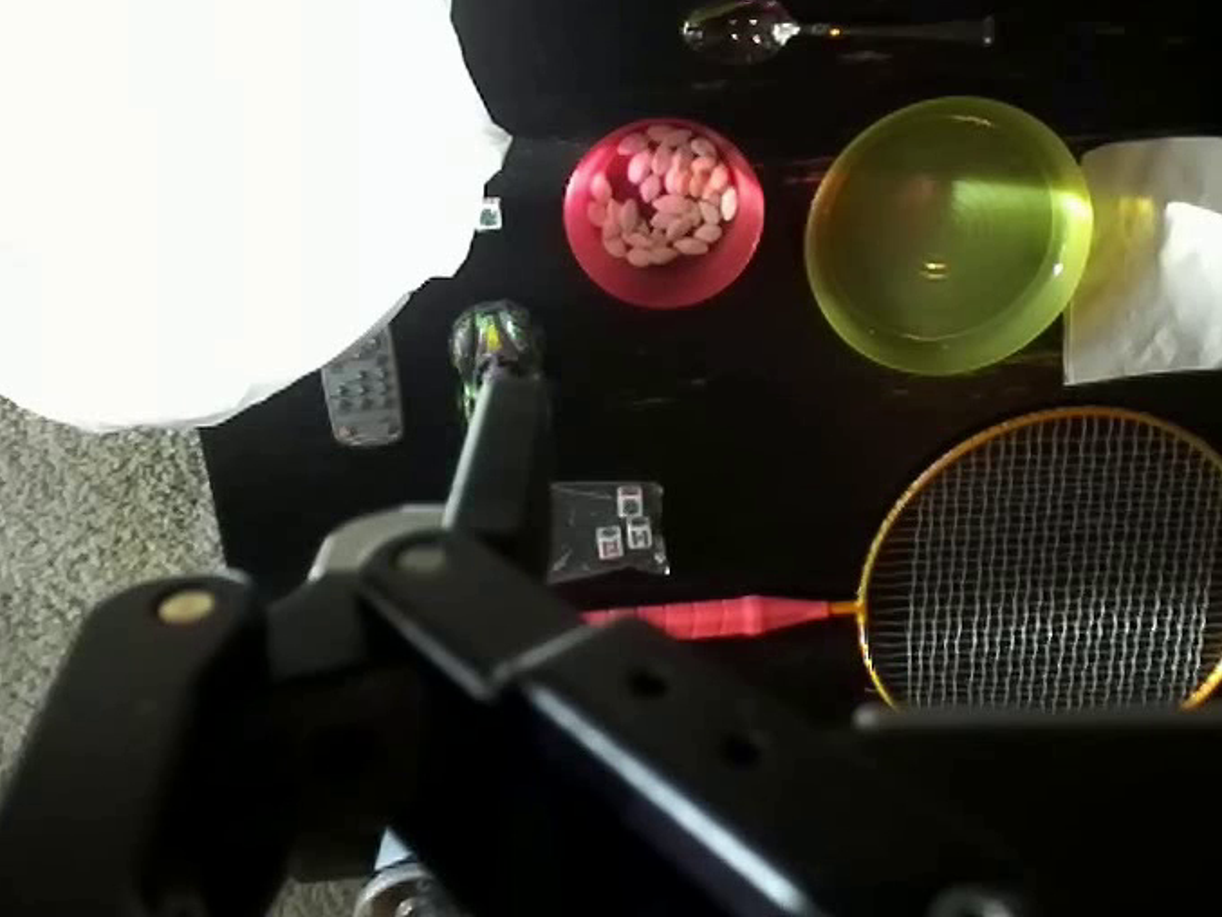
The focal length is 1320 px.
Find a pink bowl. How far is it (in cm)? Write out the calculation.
Position in the image: (656, 295)
Edges: (562, 214), (764, 214)
Size in pixels = 764 − 562 = 202 px
True size ≈ 12.7 cm
Distance = focal length × true size ÷ size in pixels = 1320 × 12.7 ÷ 202 = 83.0 cm
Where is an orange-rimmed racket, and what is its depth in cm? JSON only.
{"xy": [1055, 565], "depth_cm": 94.8}
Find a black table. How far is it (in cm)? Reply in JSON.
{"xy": [722, 392], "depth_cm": 89.2}
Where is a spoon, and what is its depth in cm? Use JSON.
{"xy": [840, 29], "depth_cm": 81.5}
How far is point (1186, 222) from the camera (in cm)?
86.2
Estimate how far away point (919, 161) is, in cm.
84.0
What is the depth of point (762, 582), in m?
0.942
